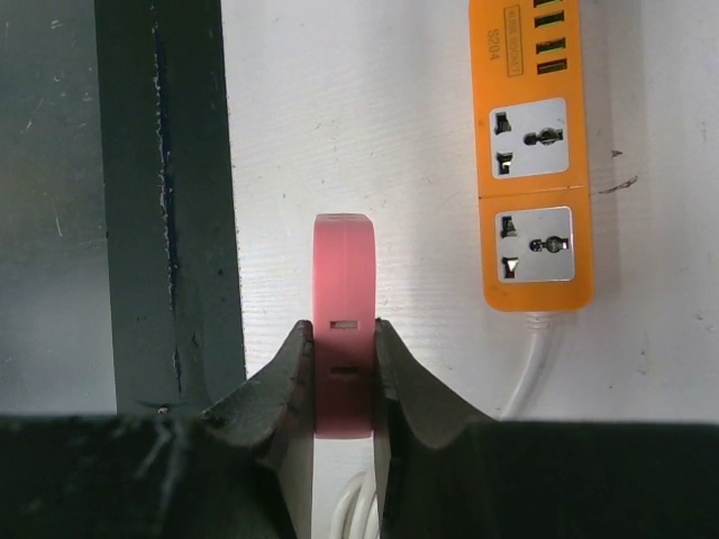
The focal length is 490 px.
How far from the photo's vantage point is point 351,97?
0.295m

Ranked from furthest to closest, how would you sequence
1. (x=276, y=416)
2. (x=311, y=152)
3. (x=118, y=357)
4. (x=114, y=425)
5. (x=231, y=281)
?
1. (x=118, y=357)
2. (x=231, y=281)
3. (x=311, y=152)
4. (x=276, y=416)
5. (x=114, y=425)

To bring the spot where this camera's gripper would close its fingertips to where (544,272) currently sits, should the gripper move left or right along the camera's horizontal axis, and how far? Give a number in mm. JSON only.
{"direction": "right", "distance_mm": 88}

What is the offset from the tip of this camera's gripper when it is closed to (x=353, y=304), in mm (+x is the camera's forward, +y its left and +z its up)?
(-22, -2, 10)

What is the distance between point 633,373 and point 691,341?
2.9 centimetres

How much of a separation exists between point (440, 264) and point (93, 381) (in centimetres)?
30.6

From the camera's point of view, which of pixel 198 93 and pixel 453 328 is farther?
pixel 198 93

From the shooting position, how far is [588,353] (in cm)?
24.2

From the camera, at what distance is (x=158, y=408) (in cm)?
36.0

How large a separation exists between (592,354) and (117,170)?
35.6 centimetres

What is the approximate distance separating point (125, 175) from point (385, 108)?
218 millimetres

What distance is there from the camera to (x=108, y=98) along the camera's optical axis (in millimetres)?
380

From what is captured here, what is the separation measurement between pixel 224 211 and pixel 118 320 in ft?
0.436

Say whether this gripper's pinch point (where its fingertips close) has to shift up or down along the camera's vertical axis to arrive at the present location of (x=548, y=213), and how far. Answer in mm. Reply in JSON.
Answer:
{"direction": "up", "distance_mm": 44}

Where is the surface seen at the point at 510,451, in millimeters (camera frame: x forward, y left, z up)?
(33, -10, -12)

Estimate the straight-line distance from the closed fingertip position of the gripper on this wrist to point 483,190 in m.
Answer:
0.120

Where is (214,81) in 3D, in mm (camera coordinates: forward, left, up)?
(337, 102, 132)

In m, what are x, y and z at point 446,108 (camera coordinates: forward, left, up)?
(0.271, -0.048, 0.090)

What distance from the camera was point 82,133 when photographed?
1.291ft

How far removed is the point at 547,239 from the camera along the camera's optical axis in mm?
221

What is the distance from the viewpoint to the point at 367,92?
290mm

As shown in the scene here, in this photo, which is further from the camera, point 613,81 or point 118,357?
point 118,357

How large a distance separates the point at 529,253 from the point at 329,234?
0.128 meters

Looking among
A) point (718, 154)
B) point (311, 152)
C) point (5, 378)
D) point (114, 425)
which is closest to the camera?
point (114, 425)

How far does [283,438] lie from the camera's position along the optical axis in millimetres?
64

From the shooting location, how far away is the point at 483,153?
23.4cm

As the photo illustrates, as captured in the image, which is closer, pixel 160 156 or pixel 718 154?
pixel 718 154
